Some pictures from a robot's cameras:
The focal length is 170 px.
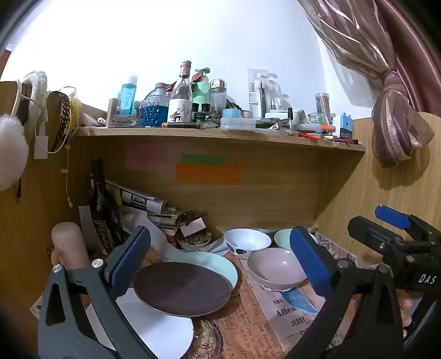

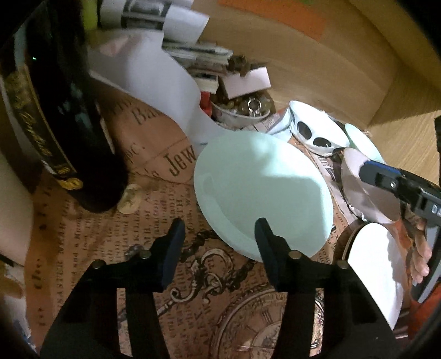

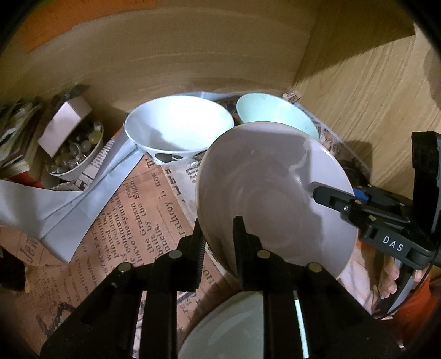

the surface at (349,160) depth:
28cm
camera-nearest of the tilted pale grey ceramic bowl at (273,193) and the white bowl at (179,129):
the tilted pale grey ceramic bowl
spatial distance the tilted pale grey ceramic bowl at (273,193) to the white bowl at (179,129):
17cm
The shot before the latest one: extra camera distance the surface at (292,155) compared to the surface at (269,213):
6cm
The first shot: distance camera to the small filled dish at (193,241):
47cm
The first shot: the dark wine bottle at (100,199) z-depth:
30cm
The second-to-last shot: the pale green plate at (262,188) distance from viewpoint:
20cm
